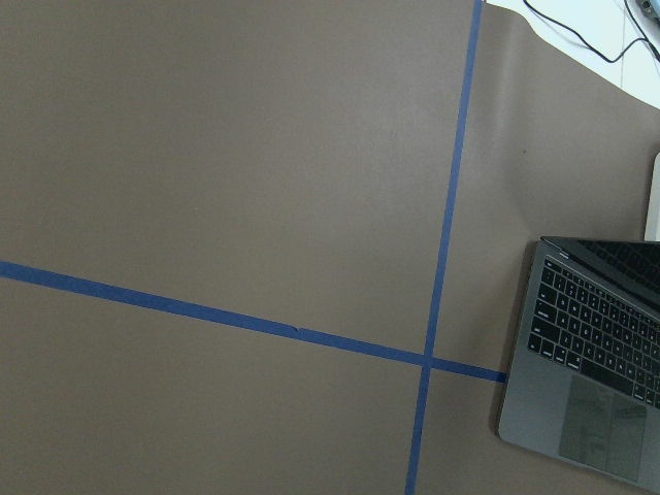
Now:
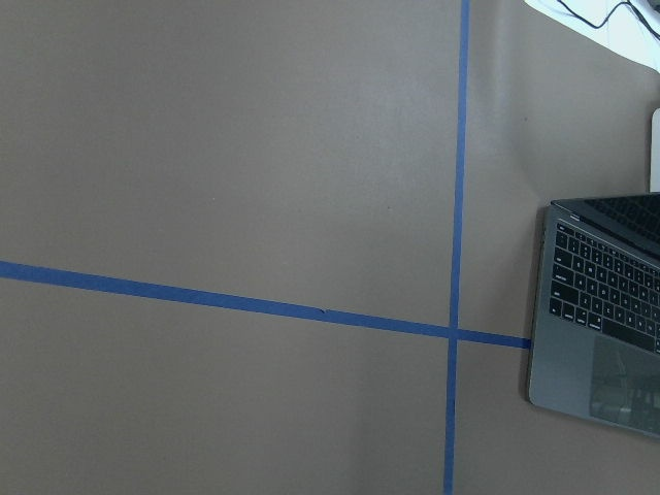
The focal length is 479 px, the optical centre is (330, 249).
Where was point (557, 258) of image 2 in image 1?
[541, 294]
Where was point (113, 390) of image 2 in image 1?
[76, 391]
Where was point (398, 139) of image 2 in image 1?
[391, 163]
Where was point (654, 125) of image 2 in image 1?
[656, 168]
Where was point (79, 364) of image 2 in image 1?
[45, 363]
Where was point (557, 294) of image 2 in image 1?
[537, 330]
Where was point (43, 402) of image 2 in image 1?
[5, 398]
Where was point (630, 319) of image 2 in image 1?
[610, 361]
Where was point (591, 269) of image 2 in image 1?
[575, 308]
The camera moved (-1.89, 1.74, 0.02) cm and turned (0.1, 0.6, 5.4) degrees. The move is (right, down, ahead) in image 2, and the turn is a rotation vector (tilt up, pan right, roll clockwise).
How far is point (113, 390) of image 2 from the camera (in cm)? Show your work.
Match in image 1: (76, 391)
Lens distortion: small
Corrected for the turn = (76, 391) rotated by (-0.1, -0.6, -5.4) degrees = (84, 416)
Parallax in x = 84 − 113 = -29 px
Pixels from centre = 84 − 330 = -246 px
Depth = (focal length × move right − pixels from centre × move ahead) ÷ parallax = (479 × (-1.89) − (-246) × 0.02) ÷ (-29) = (-905.31 − (-4.92)) ÷ (-29) = -900.39 ÷ (-29) = 31.0 cm
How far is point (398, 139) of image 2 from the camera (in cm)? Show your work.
Match in image 1: (391, 163)
Lens distortion: small
Corrected for the turn = (391, 163) rotated by (-0.1, -0.6, -5.4) degrees = (378, 159)
Parallax in x = 378 − 398 = -20 px
Pixels from centre = 378 − 330 = 48 px
Depth = (focal length × move right − pixels from centre × move ahead) ÷ parallax = (479 × (-1.89) − 48 × 0.02) ÷ (-20) = (-905.31 − 0.96) ÷ (-20) = -906.27 ÷ (-20) = 45.3 cm
